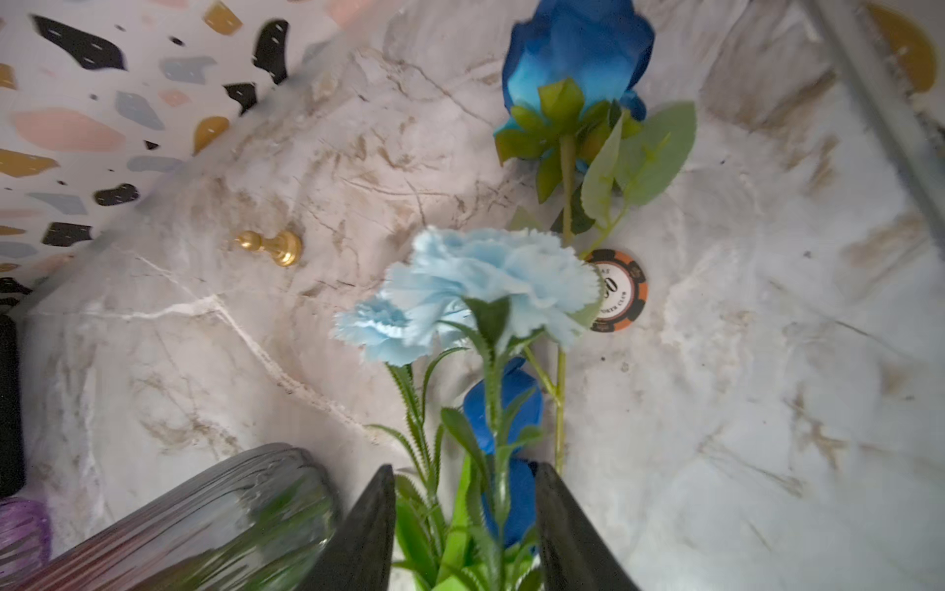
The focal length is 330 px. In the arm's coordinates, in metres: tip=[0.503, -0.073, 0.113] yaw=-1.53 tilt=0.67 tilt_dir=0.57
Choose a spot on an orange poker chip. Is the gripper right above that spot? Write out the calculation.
Orange poker chip: pixel (615, 289)
Going straight down, the gripper lands at: (520, 423)
Offset right in the image ≈ 0.043 m
Offset up in the image ≈ 0.060 m
Image right, in the arm's axes = (cos(yaw), sin(yaw)) = (cos(-1.53), sin(-1.53)) = (0.041, -0.999)
Image up, in the arm's axes = (-sin(yaw), cos(yaw)) = (0.999, 0.041)
Move = offset right × image right + offset up × image up = 0.043 × (0.041, -0.999) + 0.060 × (0.999, 0.041) = (0.062, -0.040) m
Target = tip + move = (0.503, -0.073) + (0.062, -0.040) = (0.565, -0.113) m
Length of the move = √(0.062² + (-0.040)²) = 0.074 m
Lined up (within 0.02 m)? 0.074 ≥ 0.02, so no
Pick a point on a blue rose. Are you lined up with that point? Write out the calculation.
Blue rose: pixel (577, 55)
Going straight down, the gripper lands at: (520, 423)
Offset right in the image ≈ 0.032 m
Offset up in the image ≈ 0.140 m
Image right, in the arm's axes = (cos(yaw), sin(yaw)) = (cos(-1.53), sin(-1.53)) = (0.041, -0.999)
Image up, in the arm's axes = (-sin(yaw), cos(yaw)) = (0.999, 0.041)
Move = offset right × image right + offset up × image up = 0.032 × (0.041, -0.999) + 0.140 × (0.999, 0.041) = (0.141, -0.026) m
Target = tip + move = (0.503, -0.073) + (0.141, -0.026) = (0.644, -0.099) m
Length of the move = √(0.141² + (-0.026)²) = 0.143 m
Lined up (within 0.02 m)? 0.143 ≥ 0.02, so no
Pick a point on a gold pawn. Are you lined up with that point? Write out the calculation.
Gold pawn: pixel (271, 245)
Going straight down, the gripper lands at: (520, 423)
Offset right in the image ≈ -0.178 m
Offset up in the image ≈ 0.095 m
Image right, in the arm's axes = (cos(yaw), sin(yaw)) = (cos(-1.53), sin(-1.53)) = (0.041, -0.999)
Image up, in the arm's axes = (-sin(yaw), cos(yaw)) = (0.999, 0.041)
Move = offset right × image right + offset up × image up = -0.178 × (0.041, -0.999) + 0.095 × (0.999, 0.041) = (0.088, 0.182) m
Target = tip + move = (0.503, -0.073) + (0.088, 0.182) = (0.591, 0.109) m
Length of the move = √(0.088² + 0.182²) = 0.202 m
Lined up (within 0.02 m)? 0.202 ≥ 0.02, so no
